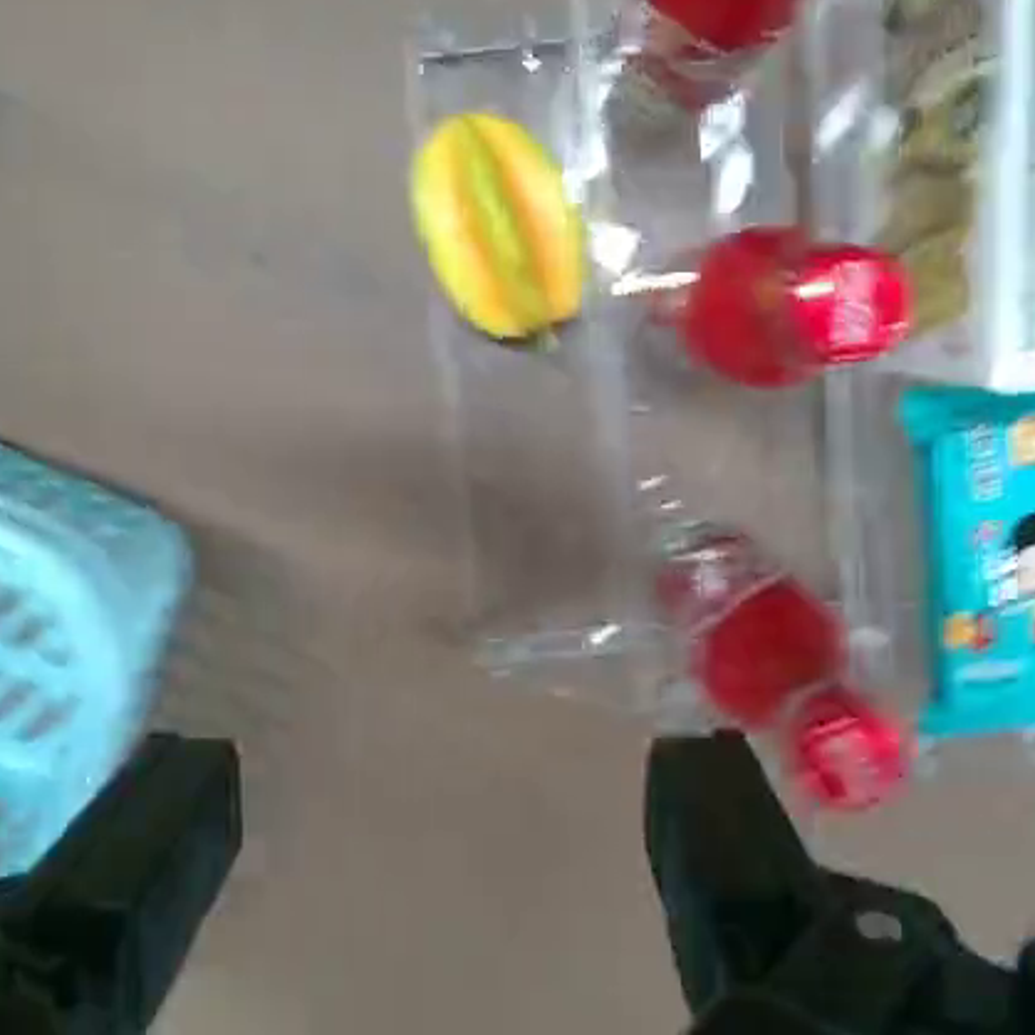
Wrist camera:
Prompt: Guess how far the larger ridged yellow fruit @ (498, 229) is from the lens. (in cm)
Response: Around 40.9cm.

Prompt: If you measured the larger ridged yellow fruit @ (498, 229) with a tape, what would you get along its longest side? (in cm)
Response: 10.3cm, roughly.

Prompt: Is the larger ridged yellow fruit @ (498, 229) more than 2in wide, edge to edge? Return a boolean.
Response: true

